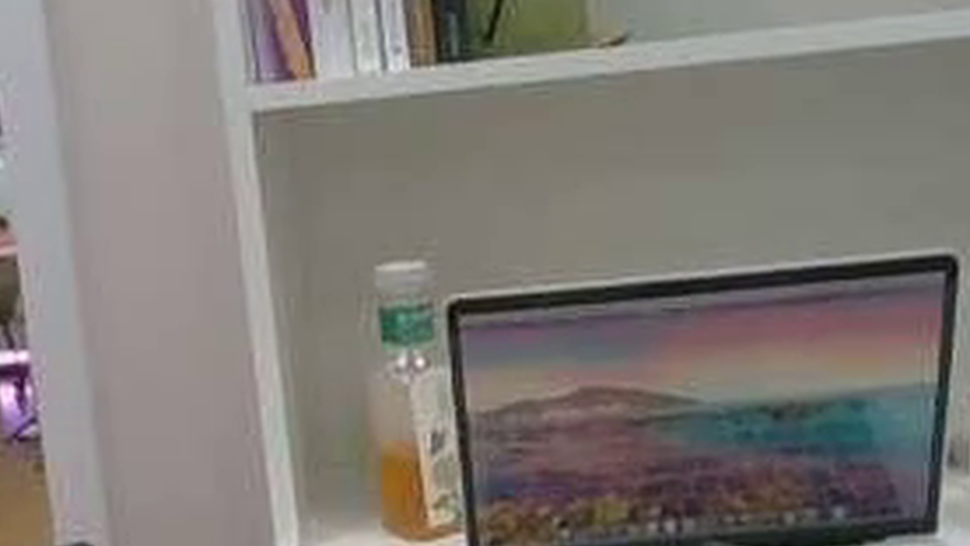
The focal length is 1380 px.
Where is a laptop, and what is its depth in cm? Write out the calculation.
Position in the image: (712, 449)
Endpoints: (467, 498), (941, 458)
Apparent size = √((941 − 467)² + (498 − 458)²) = 476 px
Real size ≈ 29.6 cm
Depth = focal length × real size ÷ apparent size = 1380 × 29.6 ÷ 476 = 85.8 cm
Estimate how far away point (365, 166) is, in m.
1.222
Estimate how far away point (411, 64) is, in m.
1.025
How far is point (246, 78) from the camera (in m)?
0.984
